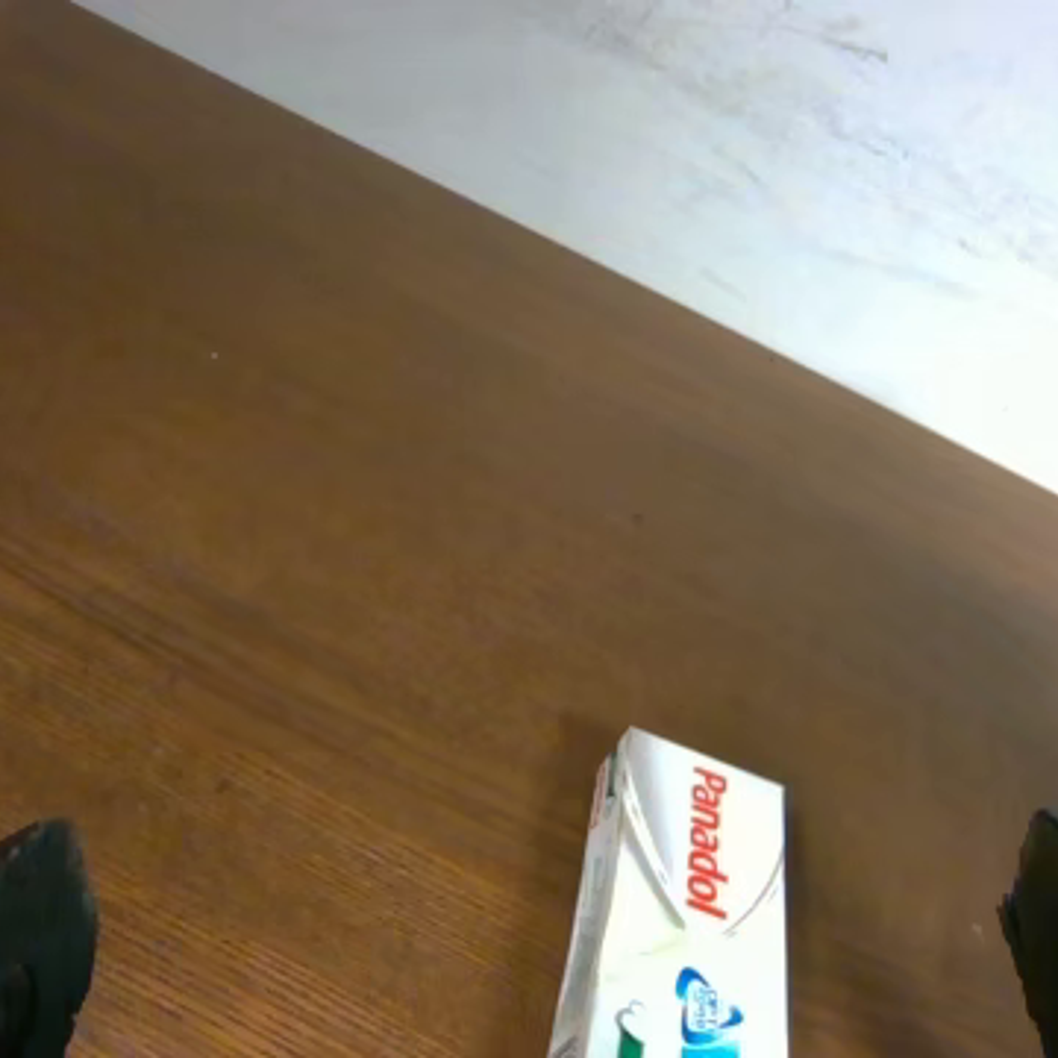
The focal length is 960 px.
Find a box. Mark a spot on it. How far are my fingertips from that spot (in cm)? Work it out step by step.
Where the fingertips would meet: at (552, 868), depth ≈ 9.5 cm
Box: at (671, 988), depth ≈ 22.3 cm
Ahead = object depth - fingertip depth = 22.3 - 9.5 = 12.8 cm
Right of the fingertips ≈ 2.7 cm
Down from the fingertips ≈ 7.4 cm
Straight-line distance = √(ahead² + right² + down²) = √(12.8² + 2.7² + 7.4²) = 15.0 cm
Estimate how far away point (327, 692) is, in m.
0.286
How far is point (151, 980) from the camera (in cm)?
21.1
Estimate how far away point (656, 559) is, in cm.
39.5
